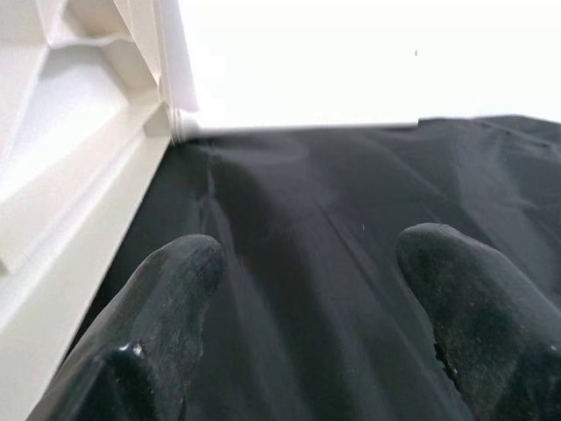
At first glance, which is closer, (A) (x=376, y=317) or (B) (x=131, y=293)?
(B) (x=131, y=293)

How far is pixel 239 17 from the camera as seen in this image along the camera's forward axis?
1.609ft

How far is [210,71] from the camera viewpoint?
1.662 ft

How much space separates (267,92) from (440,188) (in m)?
0.298

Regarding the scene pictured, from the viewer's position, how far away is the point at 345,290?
209mm

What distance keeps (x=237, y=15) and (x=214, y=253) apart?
484 millimetres

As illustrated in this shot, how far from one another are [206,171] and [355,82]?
300 mm

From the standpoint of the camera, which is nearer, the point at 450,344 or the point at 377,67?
the point at 450,344

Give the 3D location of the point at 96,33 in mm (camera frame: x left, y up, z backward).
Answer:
(148, 139, -284)

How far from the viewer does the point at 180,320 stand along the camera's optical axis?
0.070m

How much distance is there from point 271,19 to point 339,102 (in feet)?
0.514

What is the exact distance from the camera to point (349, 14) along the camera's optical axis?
0.516m

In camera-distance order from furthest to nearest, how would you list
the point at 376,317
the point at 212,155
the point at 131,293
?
the point at 212,155
the point at 376,317
the point at 131,293

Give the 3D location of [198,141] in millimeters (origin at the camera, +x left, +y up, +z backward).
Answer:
(111, 87, -479)

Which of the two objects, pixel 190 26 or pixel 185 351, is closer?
pixel 185 351

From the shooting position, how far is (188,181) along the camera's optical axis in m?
0.362

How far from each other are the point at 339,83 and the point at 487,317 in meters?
0.529

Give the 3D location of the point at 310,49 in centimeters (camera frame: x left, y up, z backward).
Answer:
(-4.5, 23.1, -52.3)

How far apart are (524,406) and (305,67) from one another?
1.738 feet

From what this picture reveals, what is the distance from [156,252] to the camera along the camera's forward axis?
83 millimetres

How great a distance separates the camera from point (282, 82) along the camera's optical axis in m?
0.531

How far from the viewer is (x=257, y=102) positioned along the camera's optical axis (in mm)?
532

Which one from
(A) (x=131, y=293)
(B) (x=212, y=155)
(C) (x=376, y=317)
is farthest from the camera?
(B) (x=212, y=155)
